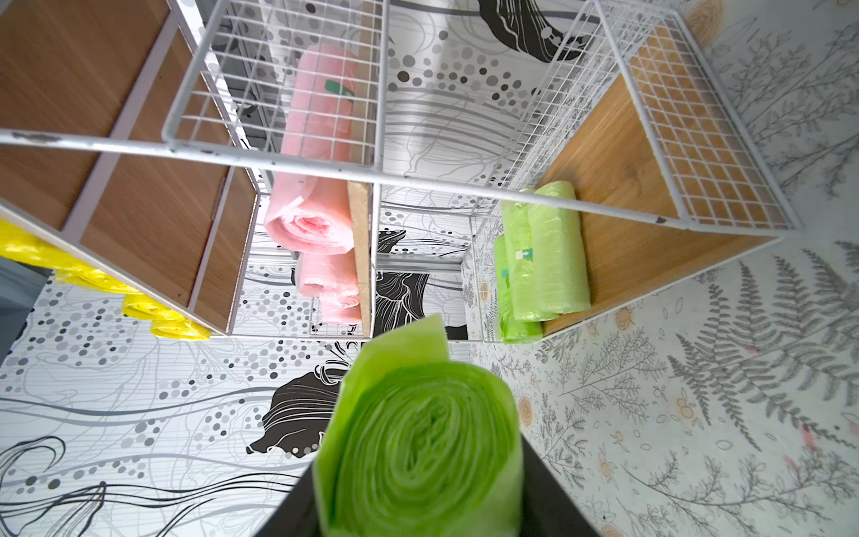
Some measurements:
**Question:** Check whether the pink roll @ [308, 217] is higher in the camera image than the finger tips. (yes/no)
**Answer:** Yes.

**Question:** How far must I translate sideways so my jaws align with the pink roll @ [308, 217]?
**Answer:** 7.0 cm left.

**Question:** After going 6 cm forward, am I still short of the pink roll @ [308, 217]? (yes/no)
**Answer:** Yes.

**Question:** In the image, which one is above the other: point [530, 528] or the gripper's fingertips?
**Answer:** The gripper's fingertips.

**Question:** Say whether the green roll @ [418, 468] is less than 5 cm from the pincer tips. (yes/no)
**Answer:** Yes.

